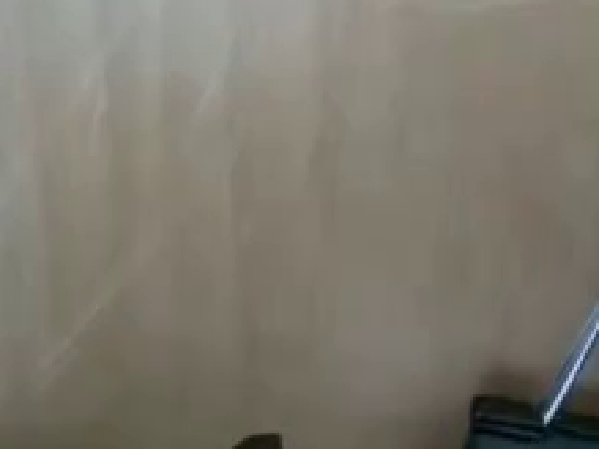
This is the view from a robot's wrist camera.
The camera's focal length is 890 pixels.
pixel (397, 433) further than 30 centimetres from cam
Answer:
no
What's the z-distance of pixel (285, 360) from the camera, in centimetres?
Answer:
10.9 centimetres
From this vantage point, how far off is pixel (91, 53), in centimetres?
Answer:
10.0 centimetres
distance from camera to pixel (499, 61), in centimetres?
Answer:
9.4 centimetres
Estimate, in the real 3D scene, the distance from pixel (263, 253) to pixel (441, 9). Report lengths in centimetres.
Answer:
3.4 centimetres
